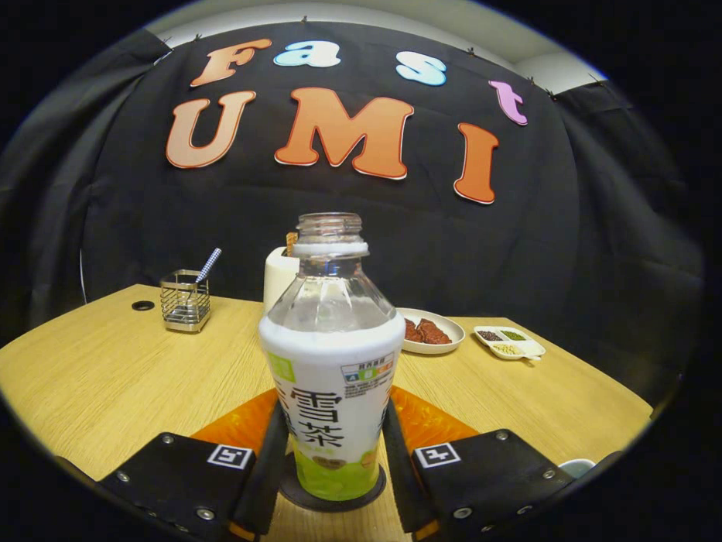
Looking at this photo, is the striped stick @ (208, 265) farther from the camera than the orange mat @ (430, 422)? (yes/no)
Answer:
Yes.
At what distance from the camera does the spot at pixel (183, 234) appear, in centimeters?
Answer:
56.5
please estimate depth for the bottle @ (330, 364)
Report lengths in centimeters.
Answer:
7.8
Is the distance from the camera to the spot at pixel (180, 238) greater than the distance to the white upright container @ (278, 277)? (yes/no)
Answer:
Yes.
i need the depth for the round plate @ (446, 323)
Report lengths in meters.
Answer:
0.532
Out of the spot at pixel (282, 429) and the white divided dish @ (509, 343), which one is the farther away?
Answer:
white divided dish @ (509, 343)
